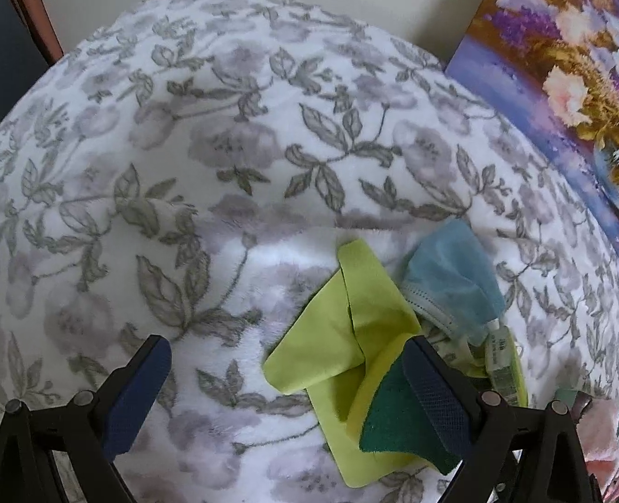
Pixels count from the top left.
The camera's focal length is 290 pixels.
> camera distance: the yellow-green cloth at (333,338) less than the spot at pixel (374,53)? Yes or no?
Yes.
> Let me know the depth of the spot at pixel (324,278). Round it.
About 19 cm.
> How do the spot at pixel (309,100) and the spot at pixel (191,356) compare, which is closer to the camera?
The spot at pixel (191,356).
